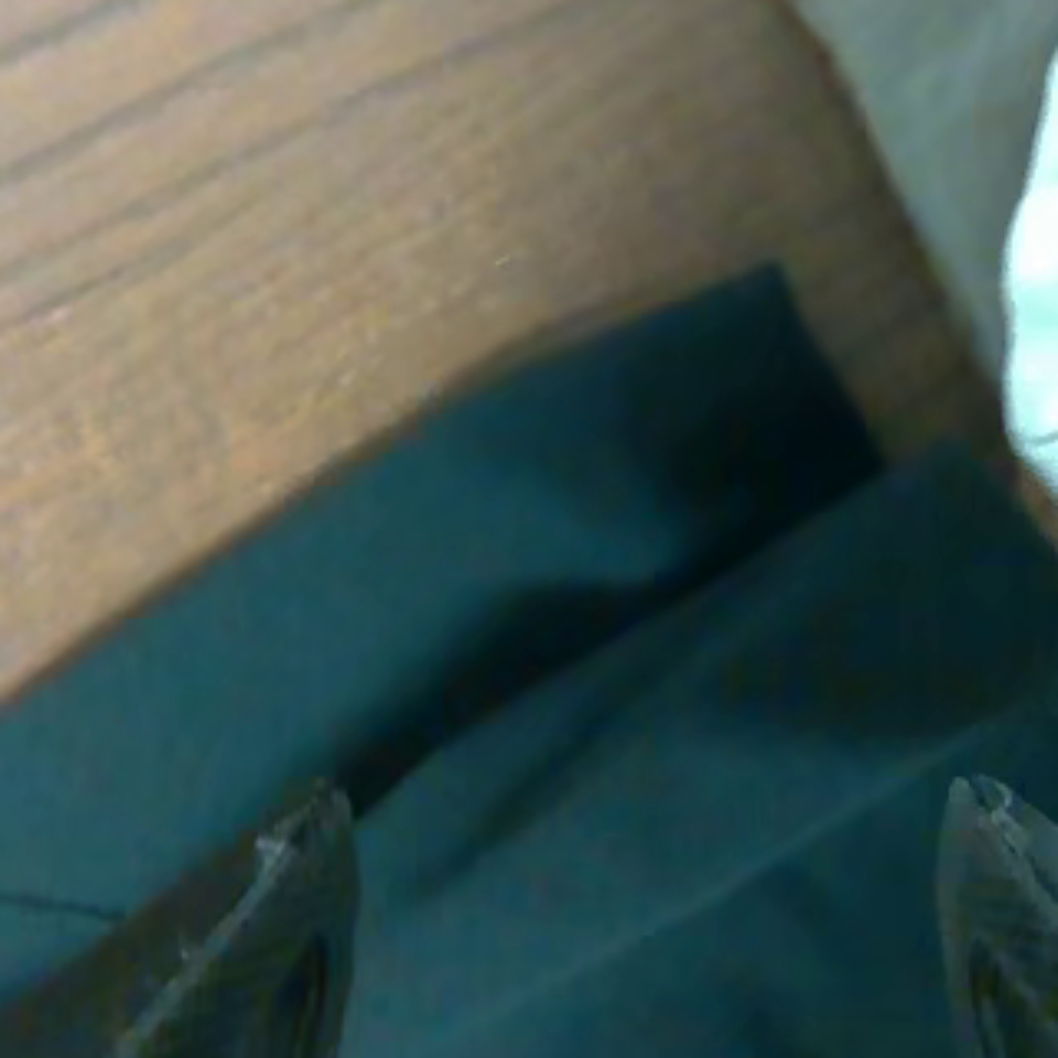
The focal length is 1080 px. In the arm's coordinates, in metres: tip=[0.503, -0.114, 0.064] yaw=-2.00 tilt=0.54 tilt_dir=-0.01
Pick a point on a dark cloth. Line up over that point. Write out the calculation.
Dark cloth: pixel (643, 643)
Spot straight below the gripper: (752, 729)
Error right in the picture ≈ -0.017 m
Error up in the picture ≈ 0.012 m
Picture right, in the arm's axes = (cos(yaw), sin(yaw)) = (cos(-2.00), sin(-2.00)) = (-0.416, -0.909)
Picture up, in the arm's axes = (-sin(yaw), cos(yaw)) = (0.909, -0.416)
Move = error right * picture right + error up * picture up = -0.017 * (-0.416, -0.909) + 0.012 * (0.909, -0.416) = (0.018, 0.010) m
Goal = tip + move = (0.503, -0.114) + (0.018, 0.010) = (0.521, -0.104) m
Length of the move = sqrt(0.018^2 + 0.010^2) = 0.021 m
Lined up before moving (within 0.02 m)? 0.021 >= 0.02, so no
